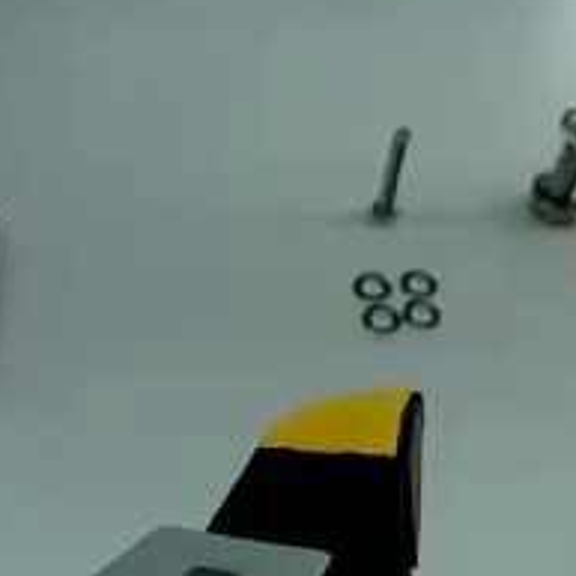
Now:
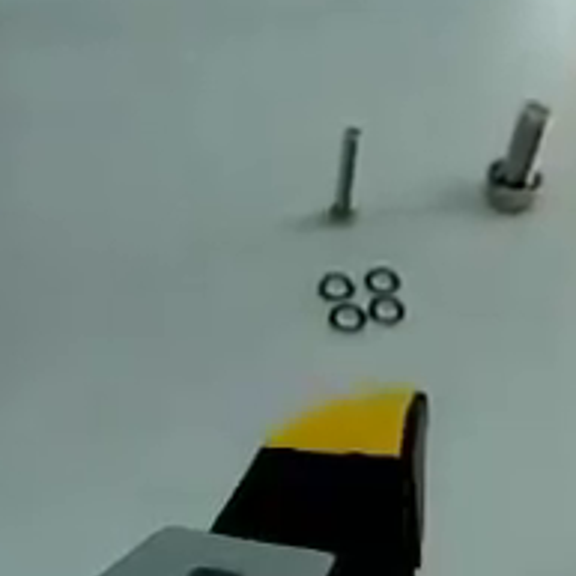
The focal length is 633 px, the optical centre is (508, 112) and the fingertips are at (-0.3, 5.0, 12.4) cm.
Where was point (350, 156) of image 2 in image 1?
[398, 157]
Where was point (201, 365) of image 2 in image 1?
[228, 355]
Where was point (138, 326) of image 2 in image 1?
[167, 310]
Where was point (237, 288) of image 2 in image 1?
[270, 279]
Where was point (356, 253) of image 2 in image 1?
[394, 254]
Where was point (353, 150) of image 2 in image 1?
[401, 152]
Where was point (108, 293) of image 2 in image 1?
[139, 274]
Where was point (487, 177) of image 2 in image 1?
[532, 190]
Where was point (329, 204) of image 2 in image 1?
[372, 202]
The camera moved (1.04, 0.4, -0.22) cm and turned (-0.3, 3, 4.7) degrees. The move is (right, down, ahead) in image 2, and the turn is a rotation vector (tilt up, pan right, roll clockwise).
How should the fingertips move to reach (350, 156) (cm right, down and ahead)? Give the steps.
In image 1: (398, 157)
Lens distortion: too large to triangulate
Estimated depth ~ 32.7 cm
Right of the camera = (x - centre x) * depth / focal length = (350 - 508) * 32.7 / 633 = -8.2 cm
Down from the camera = (y - centre y) * depth / focal length = (156 - 112) * 32.7 / 633 = 2.3 cm
Offset = (right, down, depth) - fingertips = (-8.2, 2.3, 32.7) - (-0.3, 5.0, 12.4) = (-7.9, -2.7, 20.3) cm
Would closing now pinch that exact spot? no
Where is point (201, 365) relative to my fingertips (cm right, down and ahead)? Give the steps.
In image 1: (228, 355)
Lens distortion: too large to triangulate
Estimated depth ~ 24.5 cm
Right of the camera ~ -13.9 cm
Down from the camera ~ 11.4 cm
Offset = (right, down, depth) - fingertips = (-13.9, 11.4, 24.5) - (-0.3, 5.0, 12.4) = (-13.6, 6.4, 12.1) cm
Would closing now pinch that exact spot? no
